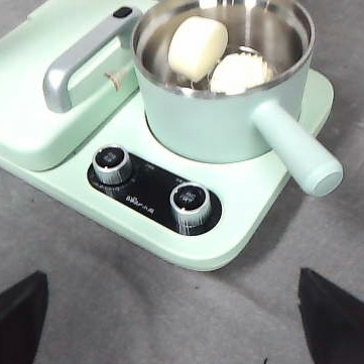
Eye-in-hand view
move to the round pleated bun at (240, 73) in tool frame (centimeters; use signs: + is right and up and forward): (6.2, 0.9, 31.4)
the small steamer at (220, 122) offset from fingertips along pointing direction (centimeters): 25.4
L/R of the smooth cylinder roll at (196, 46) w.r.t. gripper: right
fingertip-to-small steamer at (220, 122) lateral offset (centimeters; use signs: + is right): 3.8
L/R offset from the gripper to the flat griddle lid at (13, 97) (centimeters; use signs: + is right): -15.4
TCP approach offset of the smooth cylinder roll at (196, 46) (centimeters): 32.7
